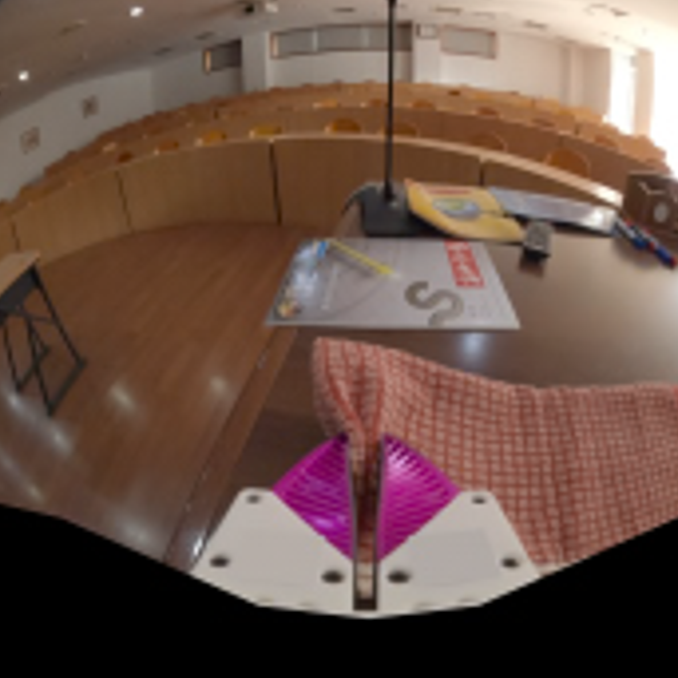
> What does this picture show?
A gripper with magenta fingers holds a checked cloth at a brown table in a lecture hall with curved rows of wooden seating.
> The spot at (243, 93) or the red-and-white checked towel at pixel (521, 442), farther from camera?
The spot at (243, 93)
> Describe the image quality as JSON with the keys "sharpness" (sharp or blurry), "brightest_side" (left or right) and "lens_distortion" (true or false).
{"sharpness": "blurry", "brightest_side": "right", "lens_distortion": true}
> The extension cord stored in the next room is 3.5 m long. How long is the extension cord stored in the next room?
3.5 m
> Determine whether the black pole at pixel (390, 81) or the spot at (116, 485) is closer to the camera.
The black pole at pixel (390, 81)
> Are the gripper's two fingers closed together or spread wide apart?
They are nearly closed together, pinching the fabric.
